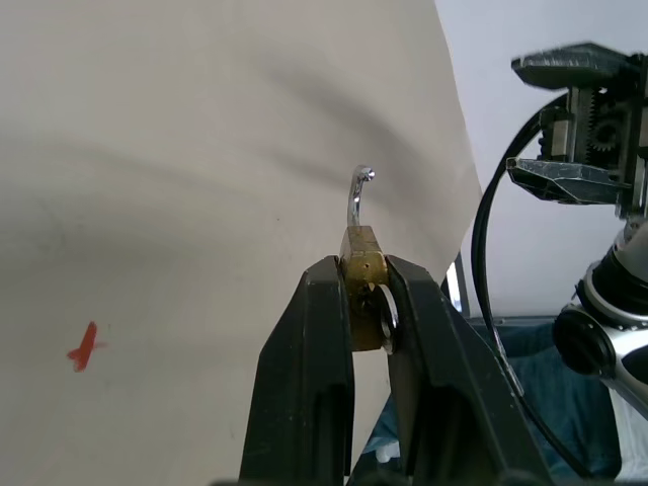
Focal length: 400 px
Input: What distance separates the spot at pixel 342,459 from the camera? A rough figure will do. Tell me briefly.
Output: It's roughly 6 centimetres from the lens.
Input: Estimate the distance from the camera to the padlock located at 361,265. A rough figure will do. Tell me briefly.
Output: Estimated at 9 centimetres.
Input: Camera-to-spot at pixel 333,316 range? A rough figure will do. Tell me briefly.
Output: Maybe 7 centimetres.
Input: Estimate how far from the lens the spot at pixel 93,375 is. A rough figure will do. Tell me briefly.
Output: 13 centimetres from the camera.
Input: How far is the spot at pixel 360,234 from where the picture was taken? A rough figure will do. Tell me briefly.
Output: Approximately 11 centimetres.
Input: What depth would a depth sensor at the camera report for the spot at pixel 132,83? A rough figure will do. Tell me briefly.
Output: It's roughly 16 centimetres from the lens.
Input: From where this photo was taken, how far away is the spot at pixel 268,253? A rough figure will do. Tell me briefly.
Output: It's 21 centimetres away.
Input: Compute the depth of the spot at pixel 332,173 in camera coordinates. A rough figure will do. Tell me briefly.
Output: Its depth is about 27 centimetres.
